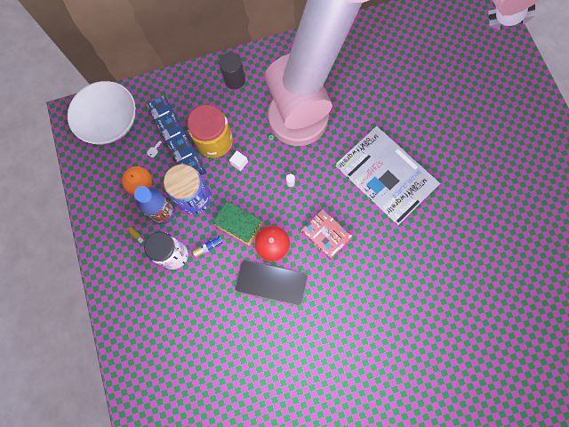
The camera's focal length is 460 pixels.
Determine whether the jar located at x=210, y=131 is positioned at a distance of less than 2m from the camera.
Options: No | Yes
Yes
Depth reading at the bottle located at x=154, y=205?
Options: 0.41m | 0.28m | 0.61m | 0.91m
0.91m
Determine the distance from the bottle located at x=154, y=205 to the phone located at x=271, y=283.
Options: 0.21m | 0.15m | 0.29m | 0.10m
0.29m
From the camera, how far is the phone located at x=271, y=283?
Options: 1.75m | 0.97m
0.97m
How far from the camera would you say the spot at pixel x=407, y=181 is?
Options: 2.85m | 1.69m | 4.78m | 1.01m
1.01m
